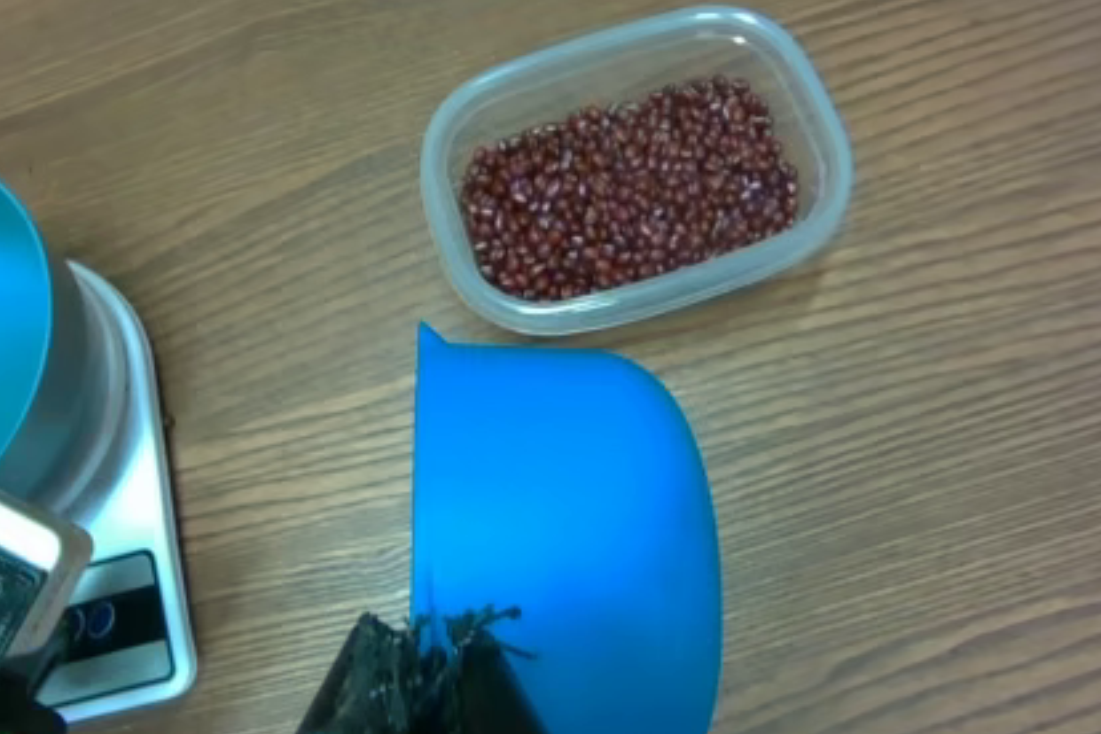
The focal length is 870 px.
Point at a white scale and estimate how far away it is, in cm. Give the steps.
Location: (128, 668)
Edges: (117, 712), (123, 299)
Size in the image = √((123 − 117)² + (712 − 299)²) = 413 px
Physical size ≈ 18.2 cm
Depth = focal length × physical size / size in the image = 870 × 18.2 / 413 = 38.3 cm
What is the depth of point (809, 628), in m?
0.345
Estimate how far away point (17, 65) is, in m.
0.486
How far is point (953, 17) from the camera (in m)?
0.413
